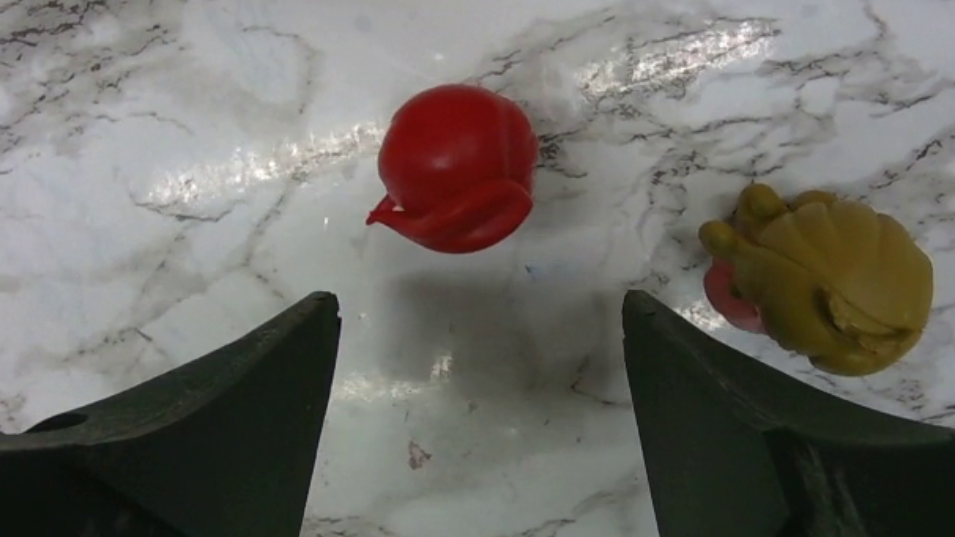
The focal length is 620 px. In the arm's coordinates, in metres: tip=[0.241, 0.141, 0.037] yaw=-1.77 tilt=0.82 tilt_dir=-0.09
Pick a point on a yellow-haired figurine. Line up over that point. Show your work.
Yellow-haired figurine: at (823, 274)
Spot straight below the gripper: (492, 292)
Offset right in the image ≈ 0.070 m
Offset up in the image ≈ 0.011 m
Image right, in the arm's axes = (cos(yaw), sin(yaw)) = (cos(-1.77), sin(-1.77)) = (-0.198, -0.980)
Image up, in the arm's axes = (-sin(yaw), cos(yaw)) = (0.980, -0.198)
Move = offset right × image right + offset up × image up = 0.070 × (-0.198, -0.980) + 0.011 × (0.980, -0.198) = (-0.003, -0.071) m
New position = tip + move = (0.241, 0.141) + (-0.003, -0.071) = (0.238, 0.070) m
Length of the move = √((-0.003)² + (-0.071)²) = 0.071 m
Lined up to begin with (within 0.02 m)? 0.071 ≥ 0.02, so no
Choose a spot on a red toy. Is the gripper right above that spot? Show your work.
Red toy: at (459, 151)
Spot straight below the gripper: (492, 292)
Offset right in the image ≈ 0.000 m
Offset up in the image ≈ 0.036 m
Image right, in the arm's axes = (cos(yaw), sin(yaw)) = (cos(-1.77), sin(-1.77)) = (-0.198, -0.980)
Image up, in the arm's axes = (-sin(yaw), cos(yaw)) = (0.980, -0.198)
Move = offset right × image right + offset up × image up = 0.000 × (-0.198, -0.980) + 0.036 × (0.980, -0.198) = (0.035, -0.007) m
New position = tip + move = (0.241, 0.141) + (0.035, -0.007) = (0.276, 0.134) m
Length of the move = √(0.035² + (-0.007)²) = 0.036 m
Lined up (within 0.02 m)? 0.036 ≥ 0.02, so no
